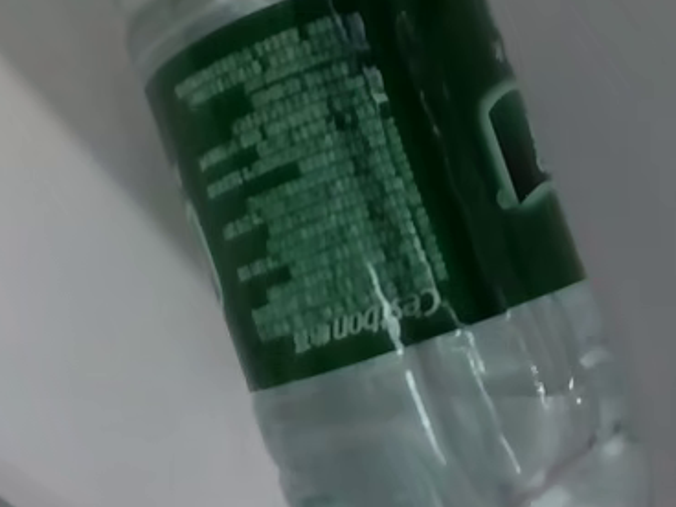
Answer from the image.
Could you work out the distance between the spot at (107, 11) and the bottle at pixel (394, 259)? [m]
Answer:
0.083 m
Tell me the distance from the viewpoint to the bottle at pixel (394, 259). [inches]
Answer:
6.3 in
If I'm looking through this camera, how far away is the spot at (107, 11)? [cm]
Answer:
20.9 cm
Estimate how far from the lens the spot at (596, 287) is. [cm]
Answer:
23.3 cm
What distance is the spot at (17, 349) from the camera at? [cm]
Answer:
19.4 cm
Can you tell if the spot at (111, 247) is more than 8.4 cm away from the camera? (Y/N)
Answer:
Y
